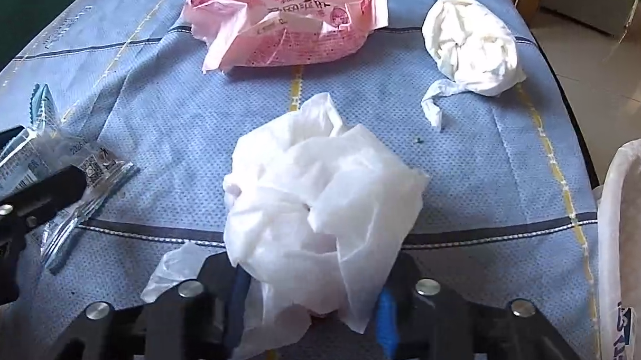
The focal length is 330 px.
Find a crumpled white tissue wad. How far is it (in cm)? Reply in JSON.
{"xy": [319, 204], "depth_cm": 8.7}
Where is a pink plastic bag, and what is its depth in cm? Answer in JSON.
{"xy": [289, 12], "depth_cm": 18.4}
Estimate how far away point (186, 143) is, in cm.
16.9
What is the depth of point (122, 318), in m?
0.066
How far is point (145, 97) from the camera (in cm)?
19.4
